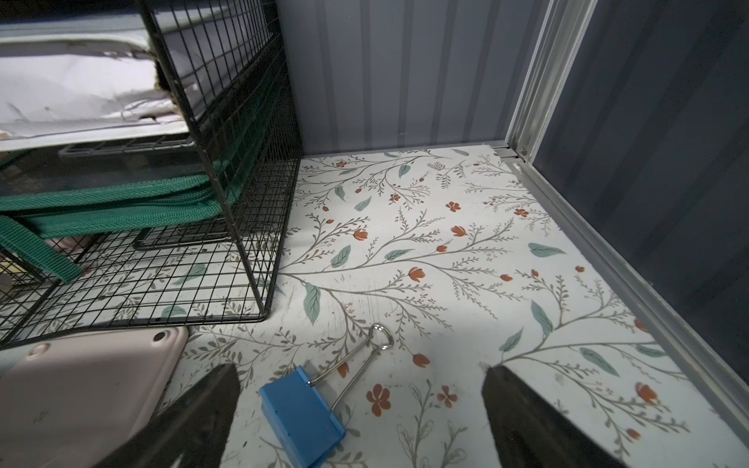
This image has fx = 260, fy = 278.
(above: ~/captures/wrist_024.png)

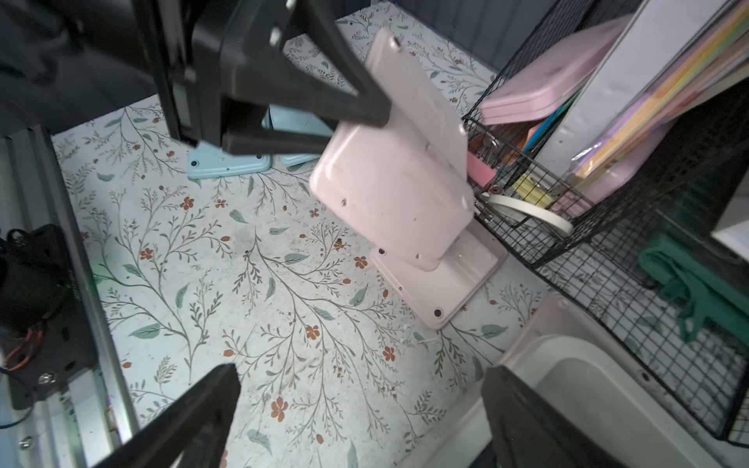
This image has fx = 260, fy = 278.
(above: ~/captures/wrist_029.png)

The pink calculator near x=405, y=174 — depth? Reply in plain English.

The pink calculator near x=405, y=174 sits 6.4in from the camera.

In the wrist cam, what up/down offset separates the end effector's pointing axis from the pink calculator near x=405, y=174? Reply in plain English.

In the eye-in-hand camera, the up/down gap between the gripper's aim and the pink calculator near x=405, y=174 is 1.7in up.

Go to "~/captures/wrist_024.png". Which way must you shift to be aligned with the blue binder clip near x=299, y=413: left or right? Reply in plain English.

The blue binder clip near x=299, y=413 is positioned to the gripper's left.

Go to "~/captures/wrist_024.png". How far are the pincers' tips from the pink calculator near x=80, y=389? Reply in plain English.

The distance from the fingertips to the pink calculator near x=80, y=389 is 8.4in.

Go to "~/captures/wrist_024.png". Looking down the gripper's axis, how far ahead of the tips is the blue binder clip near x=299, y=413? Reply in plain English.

Depth-wise, along the approach, the blue binder clip near x=299, y=413 lies in front of the fingers by 1.3in.

